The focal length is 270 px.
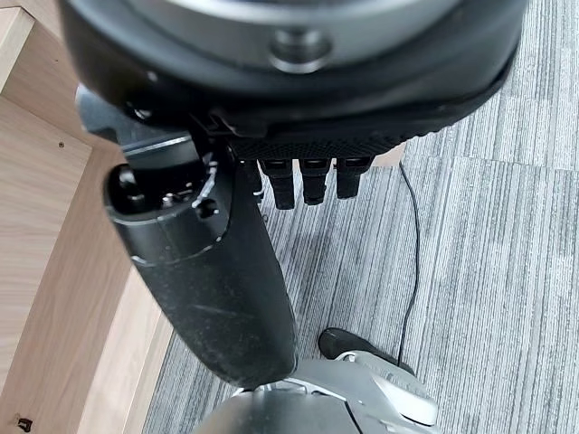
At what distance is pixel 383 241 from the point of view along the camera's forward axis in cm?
57.8

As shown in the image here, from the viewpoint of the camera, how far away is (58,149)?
58.9 cm

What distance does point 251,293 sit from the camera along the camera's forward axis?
7.7 centimetres

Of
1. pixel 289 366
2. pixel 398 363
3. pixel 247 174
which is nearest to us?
pixel 247 174

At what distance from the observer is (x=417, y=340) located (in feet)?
1.722

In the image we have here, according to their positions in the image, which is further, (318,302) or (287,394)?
(318,302)

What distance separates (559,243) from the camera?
1.702 feet

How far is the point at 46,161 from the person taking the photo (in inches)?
22.62

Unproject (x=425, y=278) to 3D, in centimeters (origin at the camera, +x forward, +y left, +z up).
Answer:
(54.7, -27.5, -10.7)

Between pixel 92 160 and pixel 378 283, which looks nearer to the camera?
pixel 378 283

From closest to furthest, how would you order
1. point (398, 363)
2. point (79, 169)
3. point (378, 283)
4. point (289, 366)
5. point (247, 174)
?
point (247, 174) → point (289, 366) → point (398, 363) → point (378, 283) → point (79, 169)

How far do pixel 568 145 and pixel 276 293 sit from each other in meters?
0.772

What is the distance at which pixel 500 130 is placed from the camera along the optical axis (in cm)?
58.8

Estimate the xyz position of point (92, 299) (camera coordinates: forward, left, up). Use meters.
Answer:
(0.599, 0.430, -0.163)

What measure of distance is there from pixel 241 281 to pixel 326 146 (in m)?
0.042

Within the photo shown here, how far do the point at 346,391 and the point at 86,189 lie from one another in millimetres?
738

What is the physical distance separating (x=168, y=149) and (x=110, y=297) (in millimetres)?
666

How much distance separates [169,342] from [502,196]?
30.63 inches

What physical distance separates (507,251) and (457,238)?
0.303 ft

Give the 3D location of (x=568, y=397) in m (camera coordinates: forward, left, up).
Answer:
(0.461, -0.489, -0.300)

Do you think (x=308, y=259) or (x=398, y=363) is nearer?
(x=398, y=363)

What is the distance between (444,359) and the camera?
0.510 meters

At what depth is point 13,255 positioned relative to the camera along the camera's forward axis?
21.98 inches
